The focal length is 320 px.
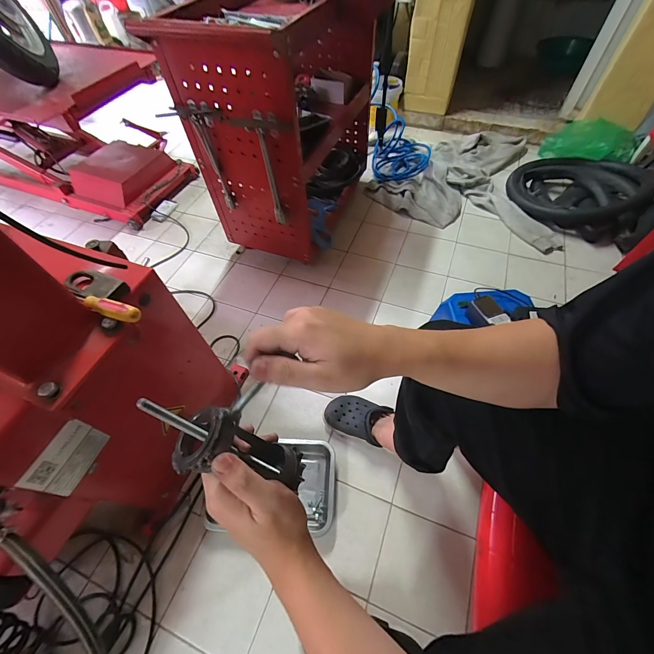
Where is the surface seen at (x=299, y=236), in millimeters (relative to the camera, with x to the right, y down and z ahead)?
(-97, -320, 1116)

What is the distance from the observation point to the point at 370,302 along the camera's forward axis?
3.819 ft

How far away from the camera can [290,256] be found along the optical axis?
122.2cm

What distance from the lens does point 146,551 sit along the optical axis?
0.749 m

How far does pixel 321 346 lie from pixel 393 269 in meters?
1.069

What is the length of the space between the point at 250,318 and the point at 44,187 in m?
1.408

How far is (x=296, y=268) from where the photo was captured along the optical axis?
1262 mm

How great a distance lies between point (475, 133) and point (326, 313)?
2.081m

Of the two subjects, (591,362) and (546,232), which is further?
(546,232)

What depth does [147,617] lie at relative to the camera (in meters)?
0.694

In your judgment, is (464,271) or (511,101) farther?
(511,101)

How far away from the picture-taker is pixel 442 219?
4.670 feet

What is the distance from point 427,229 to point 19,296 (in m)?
1.354

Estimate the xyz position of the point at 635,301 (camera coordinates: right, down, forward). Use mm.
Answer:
(243, -20, 249)

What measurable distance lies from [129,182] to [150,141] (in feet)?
1.876

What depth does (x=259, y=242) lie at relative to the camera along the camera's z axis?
1225mm

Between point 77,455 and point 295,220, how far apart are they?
83.6 centimetres

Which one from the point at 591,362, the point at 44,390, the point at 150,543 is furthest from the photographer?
the point at 150,543

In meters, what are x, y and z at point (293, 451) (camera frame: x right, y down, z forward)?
(-0.033, 0.122, 0.310)

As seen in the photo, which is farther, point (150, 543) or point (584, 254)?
point (584, 254)

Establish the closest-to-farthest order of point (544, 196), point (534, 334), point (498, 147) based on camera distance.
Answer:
point (534, 334)
point (544, 196)
point (498, 147)

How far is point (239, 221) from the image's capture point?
45.86 inches

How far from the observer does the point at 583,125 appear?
155.7 centimetres
